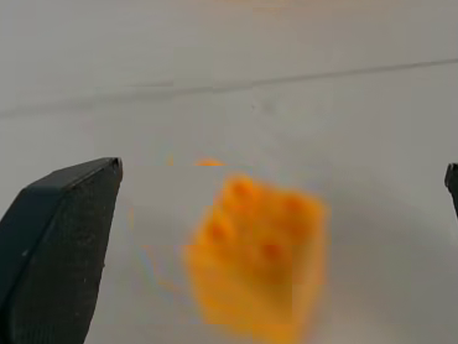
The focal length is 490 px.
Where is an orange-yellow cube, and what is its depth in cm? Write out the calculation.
Location: (256, 254)
Opposite edges: (194, 236), (322, 283)
Span in the image = √((322 − 194)² + (283 − 236)²) = 136 px
Real span ≈ 4.8 cm
Distance = focal length × real span ÷ span in the image = 490 × 4.8 ÷ 136 = 17.3 cm
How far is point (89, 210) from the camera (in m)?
0.084
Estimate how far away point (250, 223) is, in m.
0.182
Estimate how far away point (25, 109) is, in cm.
27.0
